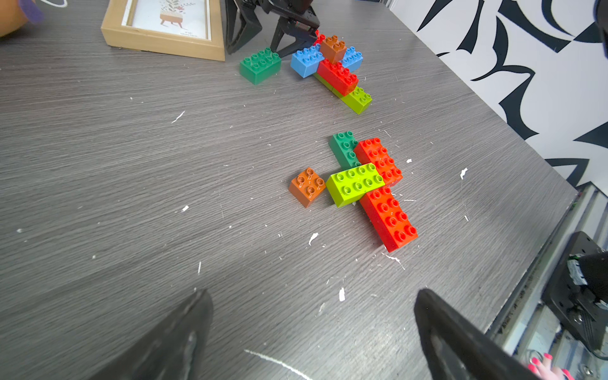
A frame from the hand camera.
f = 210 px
will need to grip the orange-brown square, how wide is it
I need it in cm. Number only.
Answer:
3.7
Could you check which is nearer to the camera, the orange-brown square or the loose dark green brick?
Answer:
orange-brown square
how long the loose dark green brick in real life
I need it in cm. Number only.
Answer:
6.7
